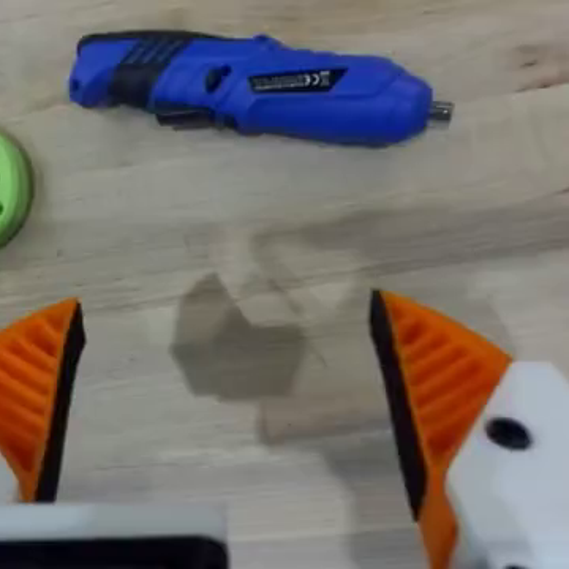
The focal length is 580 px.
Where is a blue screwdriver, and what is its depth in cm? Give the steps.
Position in the image: (252, 86)
Edge pixels: (73, 66), (452, 104)
Size in the image = sqrt((452 - 73)**2 + (104 - 66)**2) = 381 px
Real size ~ 21.7 cm
Depth = focal length * real size / size in the image = 580 * 21.7 / 381 = 33.0 cm
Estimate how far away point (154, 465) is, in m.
0.36
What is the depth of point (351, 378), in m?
0.34
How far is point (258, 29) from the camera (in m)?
0.35
